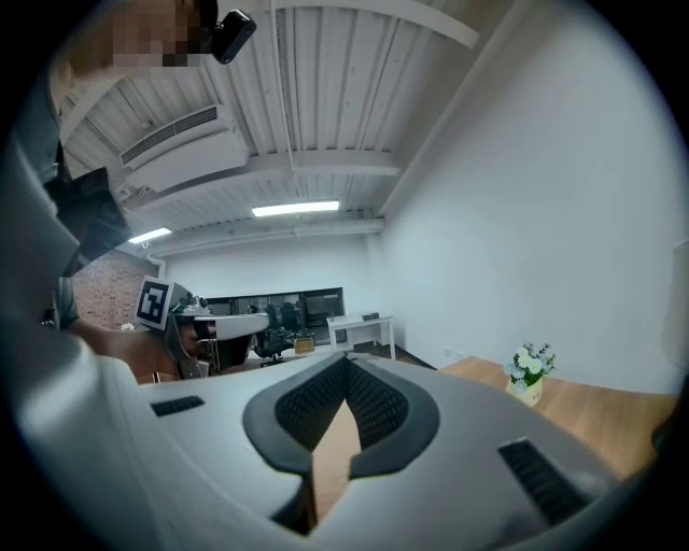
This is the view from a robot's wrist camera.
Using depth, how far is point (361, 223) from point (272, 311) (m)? 2.361 meters
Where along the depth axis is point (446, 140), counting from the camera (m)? 1.015 meters
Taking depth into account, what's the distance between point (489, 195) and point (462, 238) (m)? 0.410 meters
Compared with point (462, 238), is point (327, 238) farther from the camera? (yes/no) yes
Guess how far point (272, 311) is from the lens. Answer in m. 3.053 meters
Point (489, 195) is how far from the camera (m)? 0.816 meters
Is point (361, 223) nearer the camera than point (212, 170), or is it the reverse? point (212, 170)
